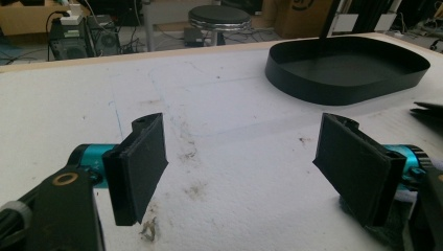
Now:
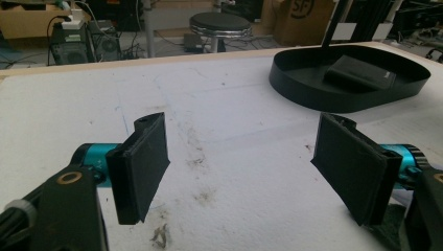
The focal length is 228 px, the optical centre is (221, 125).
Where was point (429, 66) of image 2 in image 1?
[431, 57]
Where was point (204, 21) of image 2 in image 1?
[203, 14]
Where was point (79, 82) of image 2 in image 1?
[73, 77]
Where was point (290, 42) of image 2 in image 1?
[291, 34]
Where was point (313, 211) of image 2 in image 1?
[304, 204]
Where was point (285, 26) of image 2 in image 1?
[286, 18]
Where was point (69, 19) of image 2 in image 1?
[68, 14]
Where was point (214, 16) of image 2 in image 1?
[213, 9]
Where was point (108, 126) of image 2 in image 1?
[100, 120]
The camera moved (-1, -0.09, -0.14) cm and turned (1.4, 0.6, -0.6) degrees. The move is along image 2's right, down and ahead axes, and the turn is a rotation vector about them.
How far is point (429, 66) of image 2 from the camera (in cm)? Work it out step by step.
Same point in image 1: (431, 57)
Lens distortion: small
With the camera's turn undone = (431, 57) rotated by (-1.4, -0.6, 0.6) degrees = (426, 66)
Disparity in x = 426 - 429 = -3 px, too small to triangulate
Estimated depth: about 49.8 cm
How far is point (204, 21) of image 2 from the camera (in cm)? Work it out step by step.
Same point in image 1: (203, 14)
Lens distortion: small
With the camera's turn undone = (203, 14) rotated by (-1.4, -0.6, 0.6) degrees = (202, 21)
Disparity in x = 202 - 204 = -2 px, too small to triangulate
Estimated depth: about 109.8 cm
